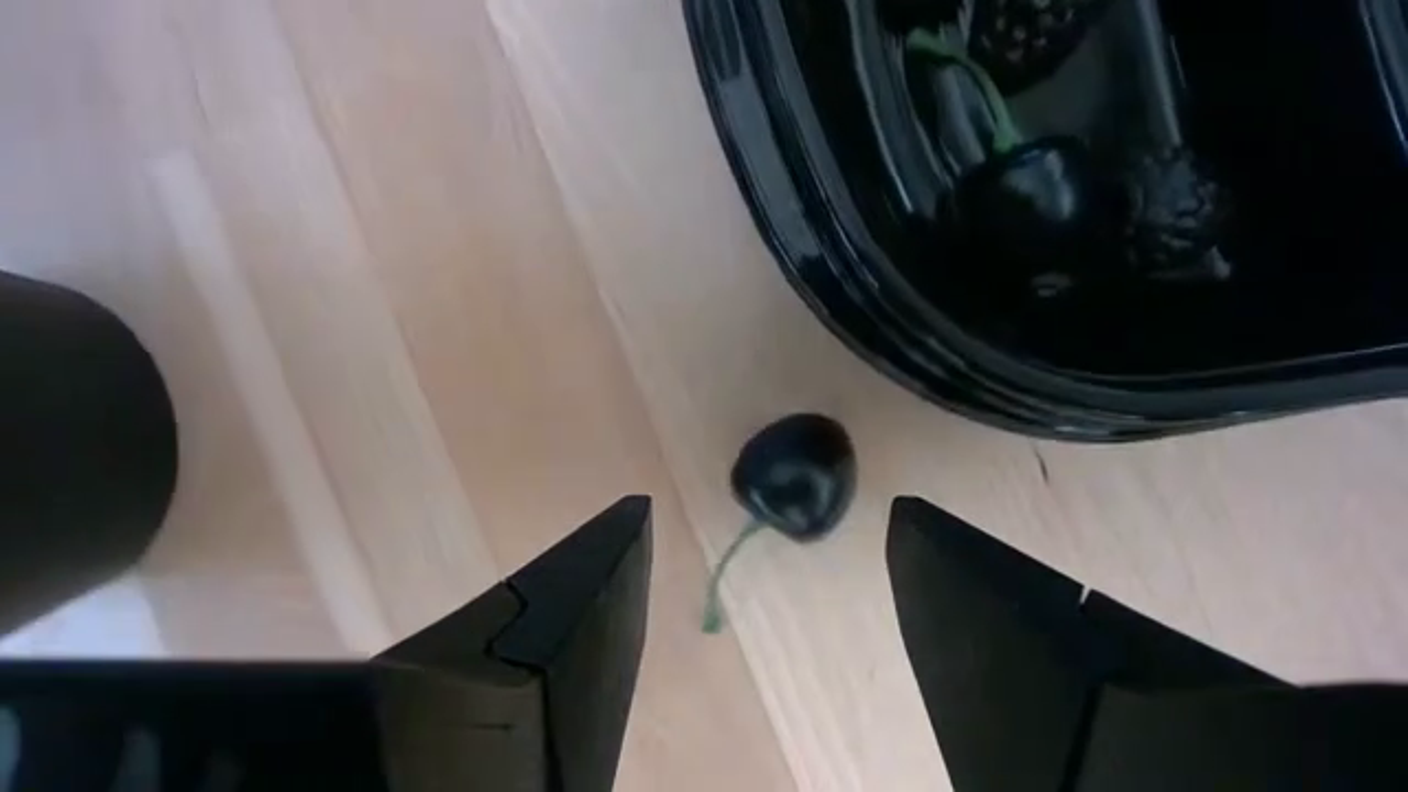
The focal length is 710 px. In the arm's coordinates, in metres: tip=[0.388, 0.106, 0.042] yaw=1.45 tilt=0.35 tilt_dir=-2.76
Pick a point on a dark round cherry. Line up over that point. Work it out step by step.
Dark round cherry: at (795, 469)
Spot straight below the gripper: (792, 489)
Gap right in the image ≈ 0.001 m
Gap up in the image ≈ 0.004 m
Image right, in the arm's axes = (cos(yaw), sin(yaw)) = (cos(1.45), sin(1.45)) = (0.121, 0.993)
Image up, in the arm's axes = (-sin(yaw), cos(yaw)) = (-0.993, 0.121)
Move = gap right × image right + gap up × image up = 0.001 × (0.121, 0.993) + 0.004 × (-0.993, 0.121) = (-0.004, 0.001) m
Target = tip + move = (0.388, 0.106) + (-0.004, 0.001) = (0.384, 0.107) m
Distance to move = √((-0.004)² + 0.001²) = 0.004 m
Lined up before the move (within 0.02 m)? 0.004 < 0.02, so yes
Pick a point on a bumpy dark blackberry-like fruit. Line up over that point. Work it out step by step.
Bumpy dark blackberry-like fruit: at (1175, 218)
Spot straight below the gripper: (792, 489)
Gap right in the image ≈ 0.069 m
Gap up in the image ≈ 0.051 m
Image right, in the arm's axes = (cos(yaw), sin(yaw)) = (cos(1.45), sin(1.45)) = (0.121, 0.993)
Image up, in the arm's axes = (-sin(yaw), cos(yaw)) = (-0.993, 0.121)
Move = gap right × image right + gap up × image up = 0.069 × (0.121, 0.993) + 0.051 × (-0.993, 0.121) = (-0.042, 0.075) m
Target = tip + move = (0.388, 0.106) + (-0.042, 0.075) = (0.346, 0.181) m
Distance to move = √((-0.042)² + 0.075²) = 0.086 m
Lined up before the move (within 0.02 m)? 0.086 ≥ 0.02, so no
